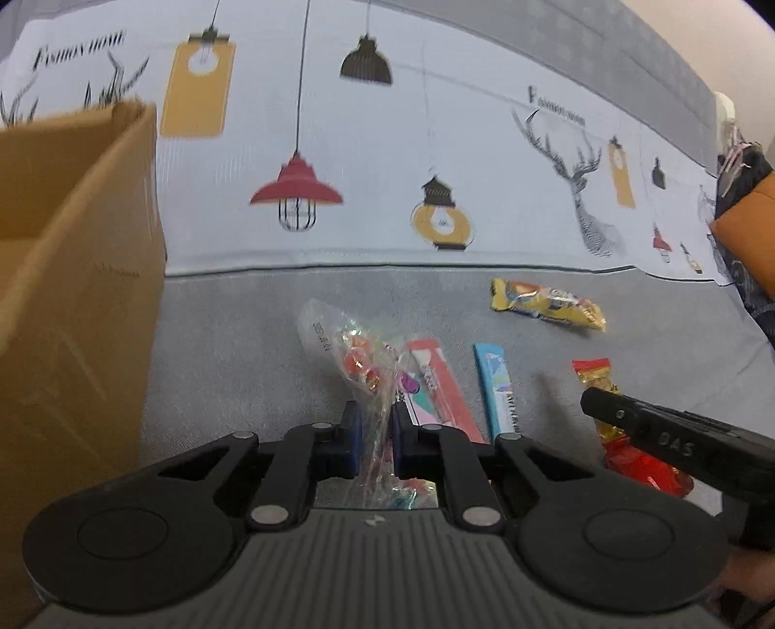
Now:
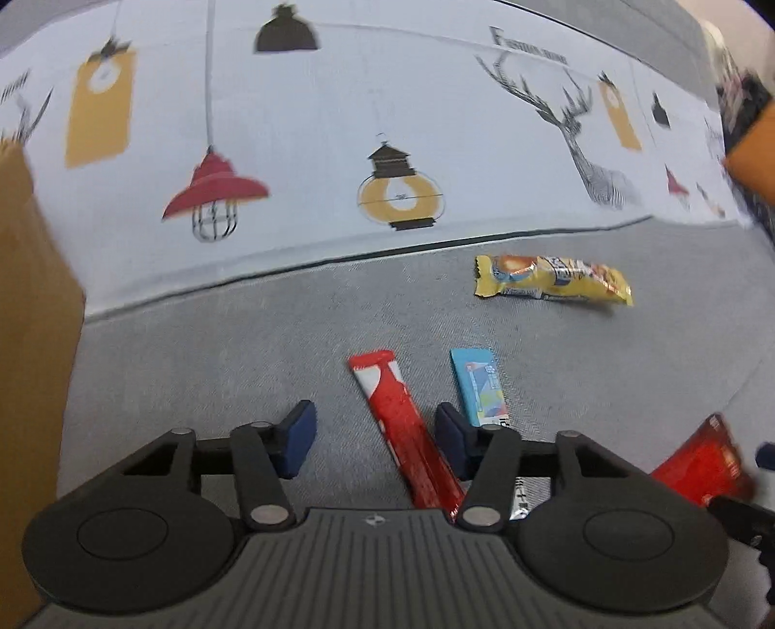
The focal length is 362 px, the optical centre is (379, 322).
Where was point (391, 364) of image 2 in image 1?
[437, 349]
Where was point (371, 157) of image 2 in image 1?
[423, 187]
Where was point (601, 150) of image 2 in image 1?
[600, 205]
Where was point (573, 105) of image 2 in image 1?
[583, 163]
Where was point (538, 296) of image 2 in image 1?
[535, 316]
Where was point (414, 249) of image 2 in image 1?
[450, 266]
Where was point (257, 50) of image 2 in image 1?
[342, 73]
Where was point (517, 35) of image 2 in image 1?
[549, 96]
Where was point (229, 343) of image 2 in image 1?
[311, 315]
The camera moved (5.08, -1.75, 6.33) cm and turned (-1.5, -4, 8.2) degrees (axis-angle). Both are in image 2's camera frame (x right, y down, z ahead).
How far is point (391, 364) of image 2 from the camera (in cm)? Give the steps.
Same point in image 1: (437, 349)
Lens distortion: small
Corrected for the turn = (437, 349) rotated by (1.5, 4, -8.2) degrees = (466, 329)
Disparity in x = 466 − 391 = 75 px
Pixels from centre = 466 − 379 = 87 px
Depth = (focal length × move right − pixels from centre × move ahead) / disparity = (362 × 5.08 − 87 × 6.33) / 75 = (1838.96 − 550.71) / 75 = 1288.25 / 75 = 17.2 cm
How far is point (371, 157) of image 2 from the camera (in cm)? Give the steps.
Same point in image 1: (423, 187)
Lens distortion: too large to triangulate
Estimated depth ≈ 25.3 cm
